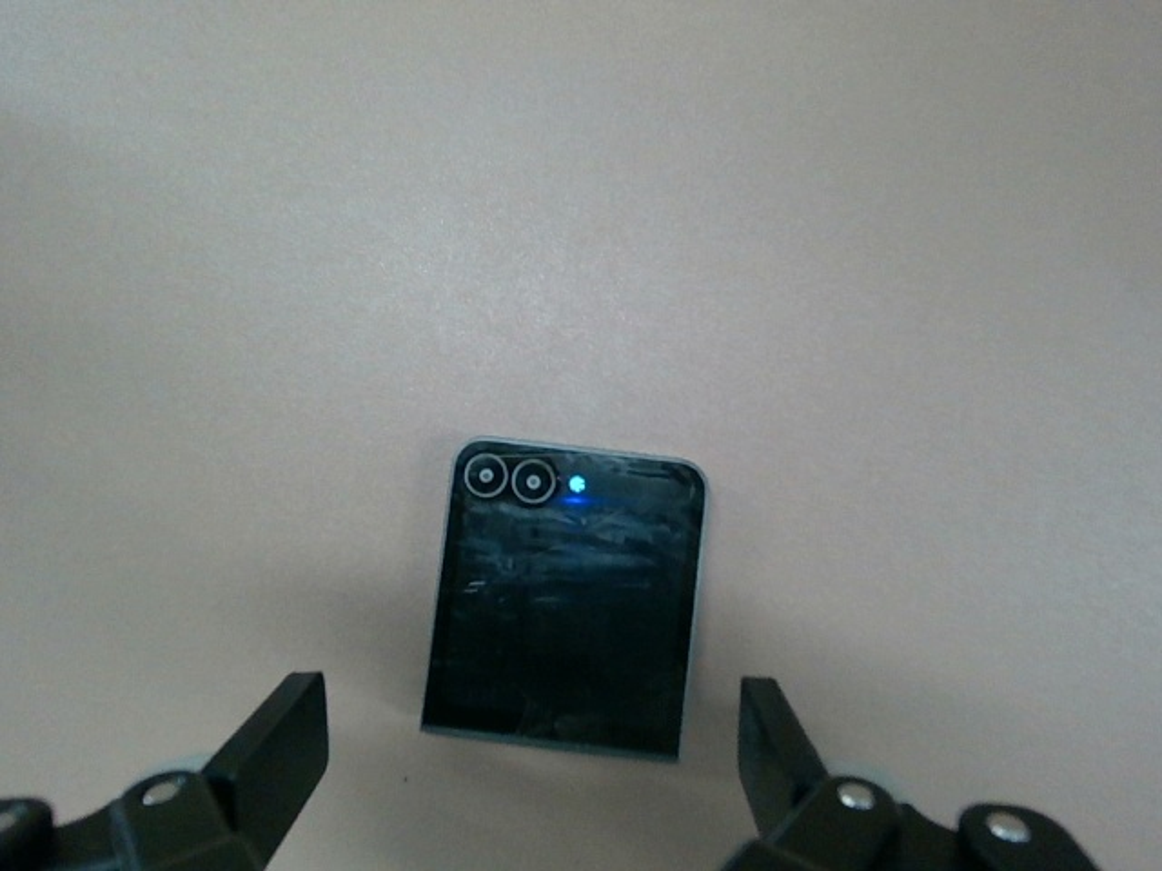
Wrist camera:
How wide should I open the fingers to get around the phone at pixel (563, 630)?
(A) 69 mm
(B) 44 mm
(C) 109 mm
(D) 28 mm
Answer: A
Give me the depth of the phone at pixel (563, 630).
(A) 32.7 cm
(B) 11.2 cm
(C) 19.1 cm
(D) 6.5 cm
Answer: C
